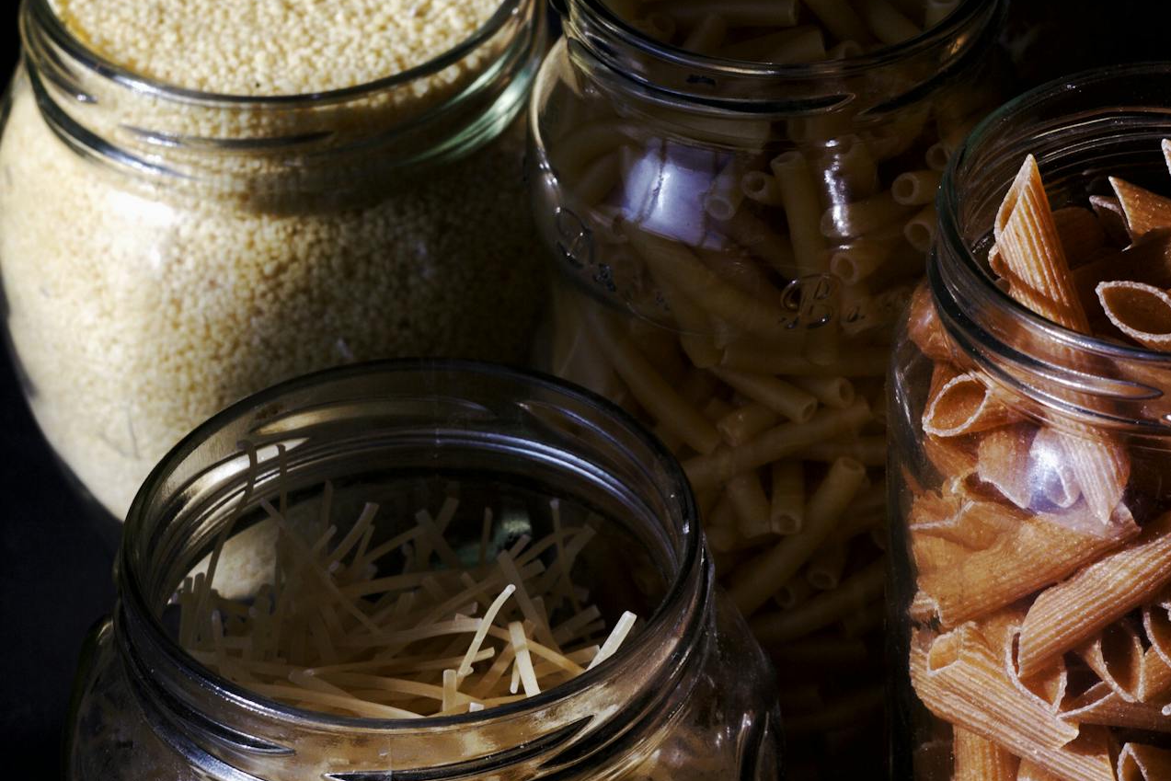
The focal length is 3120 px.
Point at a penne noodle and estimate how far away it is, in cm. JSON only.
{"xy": [1143, 565], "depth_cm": 42.6}
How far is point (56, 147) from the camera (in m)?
0.560
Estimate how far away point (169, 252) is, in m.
0.544
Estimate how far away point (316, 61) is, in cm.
55.0
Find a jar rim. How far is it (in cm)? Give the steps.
Location: (424, 724)
Endpoints: (117, 565), (700, 534)
Span in the image = √((700 - 117)² + (565 - 534)²) = 584 px
Actual span ≈ 8.5 cm
Depth = focal length · actual span / span in the image = 3120 · 8.5 / 584 = 45.4 cm
